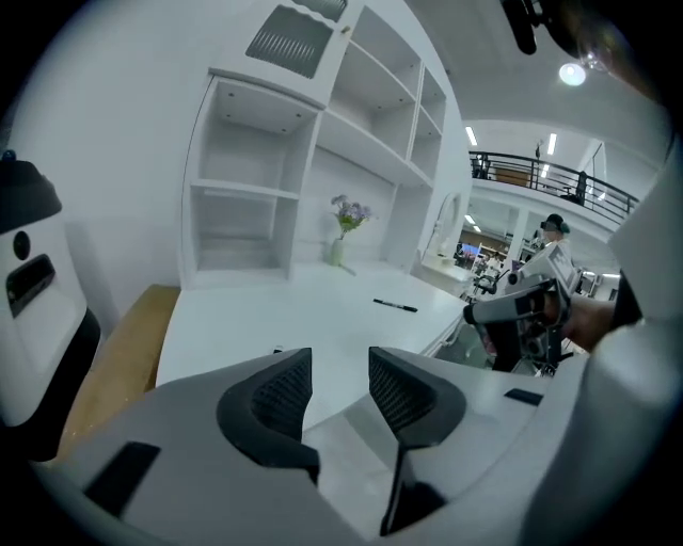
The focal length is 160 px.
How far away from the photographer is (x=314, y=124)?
349mm

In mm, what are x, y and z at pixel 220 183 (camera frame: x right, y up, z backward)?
(-275, 195, -286)

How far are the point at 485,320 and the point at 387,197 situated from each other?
99.6 centimetres

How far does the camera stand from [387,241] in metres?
1.076

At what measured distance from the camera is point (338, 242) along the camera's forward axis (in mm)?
747

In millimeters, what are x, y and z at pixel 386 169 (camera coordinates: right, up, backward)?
(223, 517, -727)

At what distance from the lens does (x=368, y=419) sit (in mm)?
177

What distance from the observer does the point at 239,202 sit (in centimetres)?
51.7

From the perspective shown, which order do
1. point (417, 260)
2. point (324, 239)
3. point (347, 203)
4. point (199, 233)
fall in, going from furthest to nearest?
point (417, 260) > point (324, 239) > point (347, 203) > point (199, 233)

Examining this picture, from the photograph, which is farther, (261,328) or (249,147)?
(249,147)

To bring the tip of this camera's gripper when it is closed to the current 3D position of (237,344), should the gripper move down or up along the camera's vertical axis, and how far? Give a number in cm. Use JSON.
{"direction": "down", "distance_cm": 7.4}

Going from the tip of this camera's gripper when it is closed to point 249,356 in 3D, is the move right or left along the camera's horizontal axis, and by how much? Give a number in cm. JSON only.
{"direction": "left", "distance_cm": 15.8}

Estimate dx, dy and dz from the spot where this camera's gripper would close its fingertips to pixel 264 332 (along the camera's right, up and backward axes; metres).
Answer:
(-0.159, -0.065, -0.170)

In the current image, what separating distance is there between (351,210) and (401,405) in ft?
2.141

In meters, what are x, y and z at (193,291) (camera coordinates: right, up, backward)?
(-0.377, -0.054, -0.321)

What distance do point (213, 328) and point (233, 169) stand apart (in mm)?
544

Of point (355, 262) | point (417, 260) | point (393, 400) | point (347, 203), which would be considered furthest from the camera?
point (417, 260)

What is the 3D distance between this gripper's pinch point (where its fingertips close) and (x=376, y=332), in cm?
27.2

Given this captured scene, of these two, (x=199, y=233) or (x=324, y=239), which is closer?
(x=199, y=233)

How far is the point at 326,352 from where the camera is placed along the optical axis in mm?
270

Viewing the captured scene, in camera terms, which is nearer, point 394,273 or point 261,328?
point 261,328

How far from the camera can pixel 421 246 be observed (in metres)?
1.527

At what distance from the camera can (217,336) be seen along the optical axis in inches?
9.17

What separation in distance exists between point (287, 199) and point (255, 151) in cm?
25.9

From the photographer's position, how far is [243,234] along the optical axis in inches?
22.33

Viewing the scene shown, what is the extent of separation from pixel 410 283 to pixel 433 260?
1096mm

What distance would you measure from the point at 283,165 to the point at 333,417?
72.9 cm
